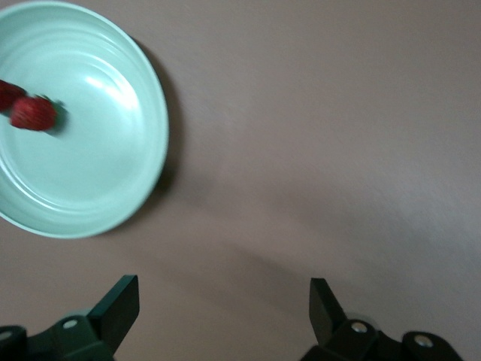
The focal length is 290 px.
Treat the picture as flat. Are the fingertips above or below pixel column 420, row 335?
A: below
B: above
B

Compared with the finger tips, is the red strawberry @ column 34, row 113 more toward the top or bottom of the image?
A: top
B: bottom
A

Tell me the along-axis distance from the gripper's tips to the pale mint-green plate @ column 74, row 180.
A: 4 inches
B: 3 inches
A

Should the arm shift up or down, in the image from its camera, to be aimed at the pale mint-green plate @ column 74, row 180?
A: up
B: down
A

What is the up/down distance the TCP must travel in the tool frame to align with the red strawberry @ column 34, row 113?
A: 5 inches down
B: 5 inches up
B

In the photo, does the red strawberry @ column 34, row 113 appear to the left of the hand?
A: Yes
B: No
A

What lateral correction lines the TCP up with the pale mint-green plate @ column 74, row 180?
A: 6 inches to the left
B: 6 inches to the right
A

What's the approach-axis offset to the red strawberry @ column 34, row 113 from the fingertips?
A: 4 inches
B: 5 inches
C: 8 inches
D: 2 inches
A

